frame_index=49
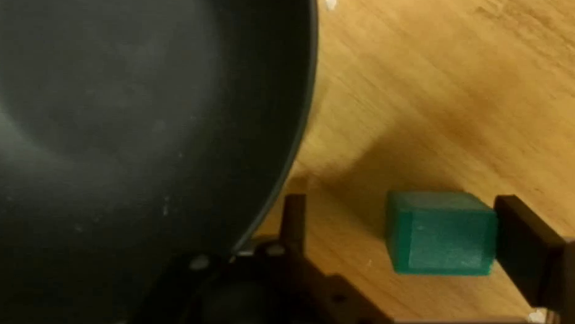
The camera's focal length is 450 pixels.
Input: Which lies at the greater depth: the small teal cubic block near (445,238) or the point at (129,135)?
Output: point at (129,135)
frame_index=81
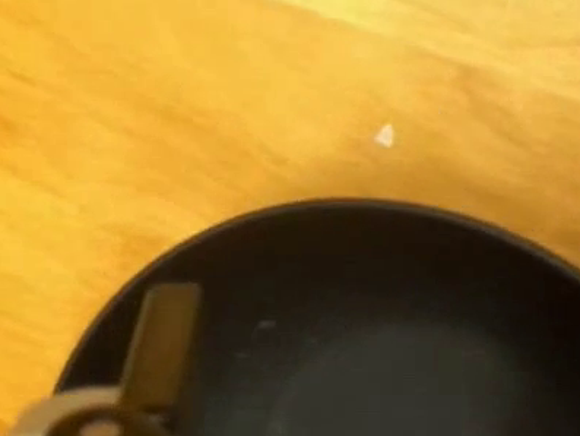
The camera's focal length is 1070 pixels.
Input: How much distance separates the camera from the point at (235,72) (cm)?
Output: 30.6
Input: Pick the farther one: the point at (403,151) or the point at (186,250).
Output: point at (403,151)
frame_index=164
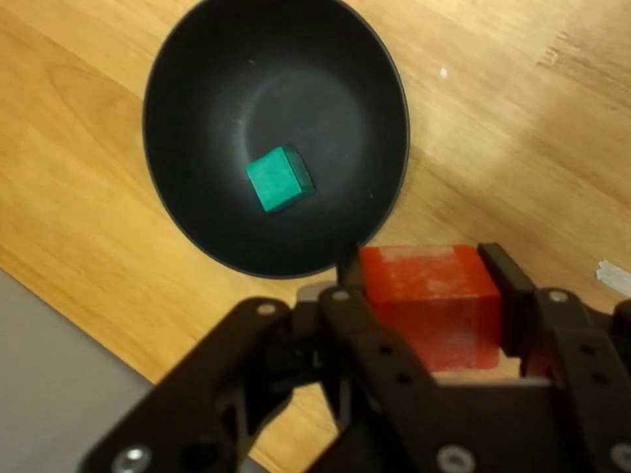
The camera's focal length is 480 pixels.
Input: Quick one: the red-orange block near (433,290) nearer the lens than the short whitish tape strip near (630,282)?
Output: Yes.
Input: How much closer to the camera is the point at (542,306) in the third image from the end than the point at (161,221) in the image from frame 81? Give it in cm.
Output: 19.2
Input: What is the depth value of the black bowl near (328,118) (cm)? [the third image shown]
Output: 33.6
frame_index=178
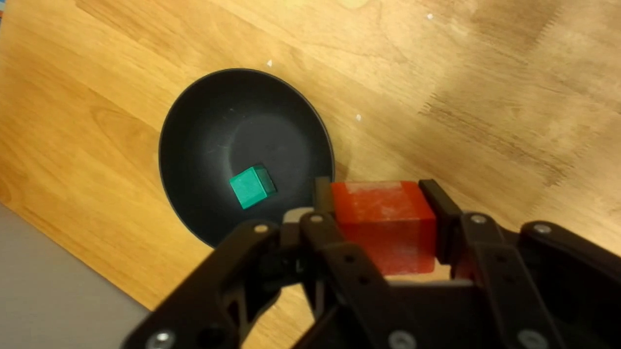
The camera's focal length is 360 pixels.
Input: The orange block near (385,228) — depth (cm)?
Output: 13.9
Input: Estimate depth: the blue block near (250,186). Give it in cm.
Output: 36.4
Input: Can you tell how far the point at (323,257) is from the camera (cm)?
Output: 9.7
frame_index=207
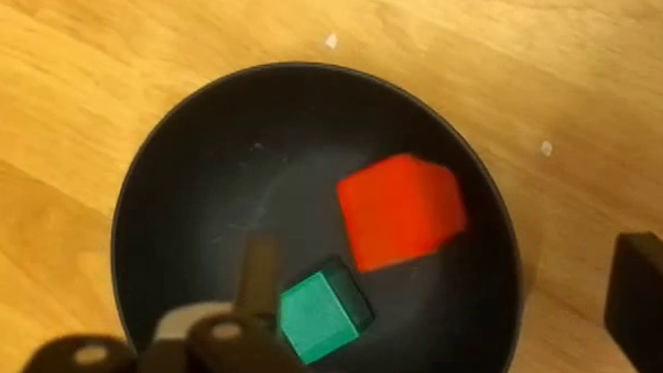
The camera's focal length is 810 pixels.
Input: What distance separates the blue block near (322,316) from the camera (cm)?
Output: 35.8
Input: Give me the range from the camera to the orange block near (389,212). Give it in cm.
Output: 33.7
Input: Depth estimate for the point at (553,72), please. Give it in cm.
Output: 34.1
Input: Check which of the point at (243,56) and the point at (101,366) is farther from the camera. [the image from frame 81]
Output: point at (243,56)
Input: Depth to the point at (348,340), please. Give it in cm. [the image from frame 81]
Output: 29.9
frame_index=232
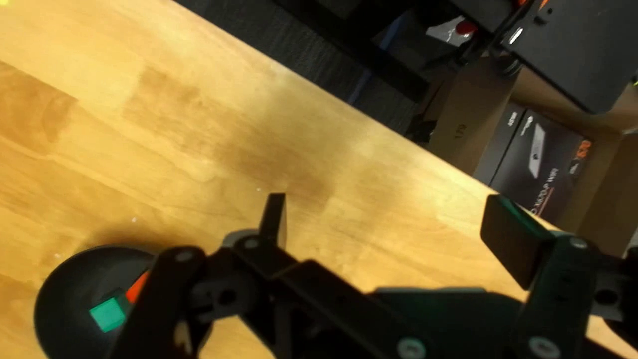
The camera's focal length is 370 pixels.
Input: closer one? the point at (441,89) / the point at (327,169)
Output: point at (327,169)
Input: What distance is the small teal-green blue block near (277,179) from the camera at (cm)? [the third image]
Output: 33.0
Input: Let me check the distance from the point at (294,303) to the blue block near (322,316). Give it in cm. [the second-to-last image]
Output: 1.4
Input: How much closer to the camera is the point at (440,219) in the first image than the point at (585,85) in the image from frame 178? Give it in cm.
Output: 14.5
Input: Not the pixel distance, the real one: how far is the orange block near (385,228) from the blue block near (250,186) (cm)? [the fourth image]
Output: 24.3
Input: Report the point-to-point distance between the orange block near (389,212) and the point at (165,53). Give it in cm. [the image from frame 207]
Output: 14.0
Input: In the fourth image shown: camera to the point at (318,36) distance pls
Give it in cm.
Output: 34.6
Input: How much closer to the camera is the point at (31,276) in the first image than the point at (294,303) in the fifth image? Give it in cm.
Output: 19.2
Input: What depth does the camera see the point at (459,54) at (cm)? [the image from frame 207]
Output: 35.1
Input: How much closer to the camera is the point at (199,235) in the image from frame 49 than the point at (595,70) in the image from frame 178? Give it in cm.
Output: 13.3
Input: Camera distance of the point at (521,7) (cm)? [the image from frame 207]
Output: 34.1
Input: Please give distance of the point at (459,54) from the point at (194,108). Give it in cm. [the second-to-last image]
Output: 11.6
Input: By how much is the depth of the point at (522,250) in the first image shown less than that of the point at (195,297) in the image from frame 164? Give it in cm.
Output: 27.2
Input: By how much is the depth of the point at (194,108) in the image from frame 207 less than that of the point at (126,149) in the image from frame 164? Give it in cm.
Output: 7.9
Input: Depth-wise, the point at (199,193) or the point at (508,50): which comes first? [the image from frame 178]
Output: point at (508,50)
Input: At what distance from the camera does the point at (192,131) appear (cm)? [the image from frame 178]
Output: 35.8
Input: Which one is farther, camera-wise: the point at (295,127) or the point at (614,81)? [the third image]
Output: point at (295,127)
